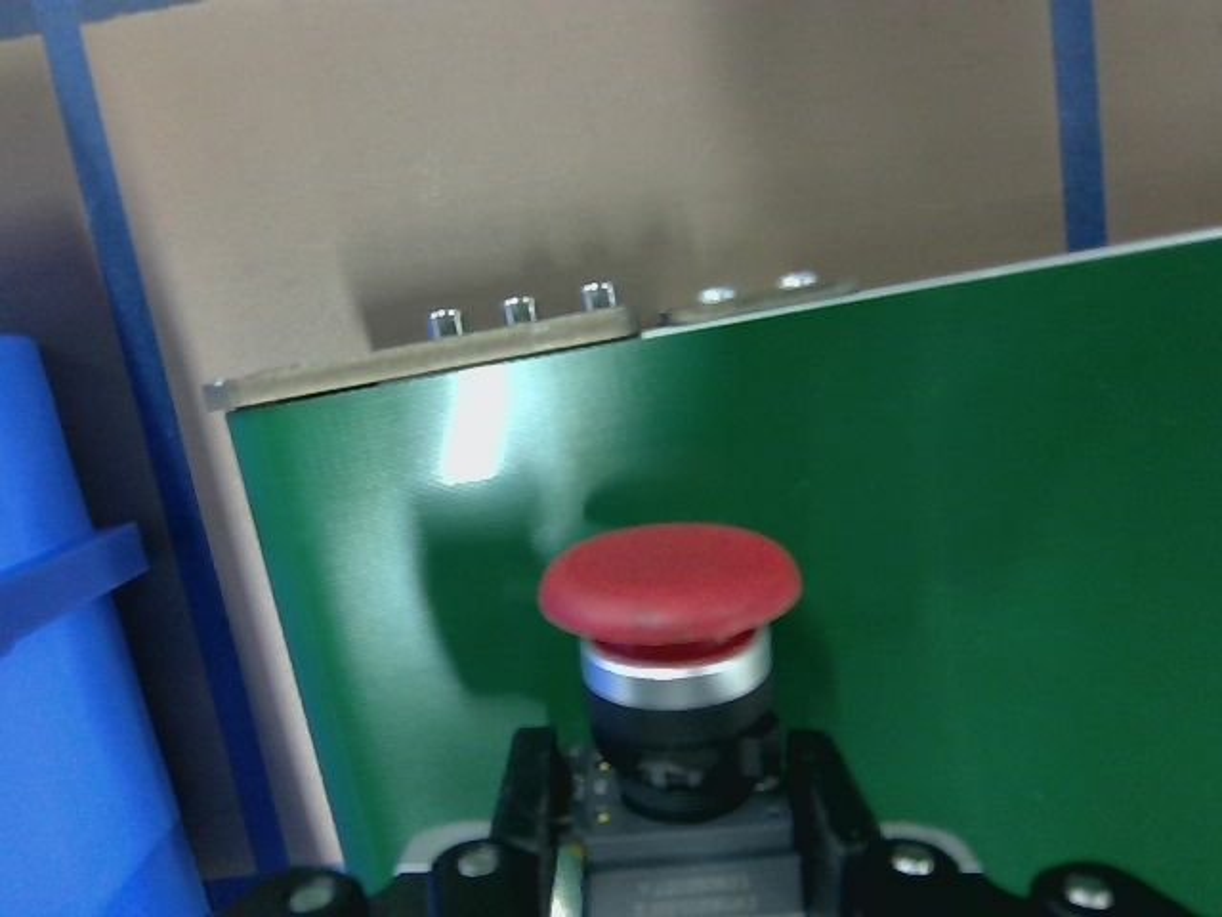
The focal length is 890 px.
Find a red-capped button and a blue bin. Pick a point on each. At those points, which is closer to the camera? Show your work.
Red-capped button: pixel (673, 583), depth ≈ 14.1 cm
Blue bin: pixel (90, 826), depth ≈ 21.1 cm
Comparison: 14.1 < 21.1
Closer: red-capped button
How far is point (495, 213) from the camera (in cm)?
22.0
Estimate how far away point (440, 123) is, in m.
0.216
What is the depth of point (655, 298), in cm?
22.3
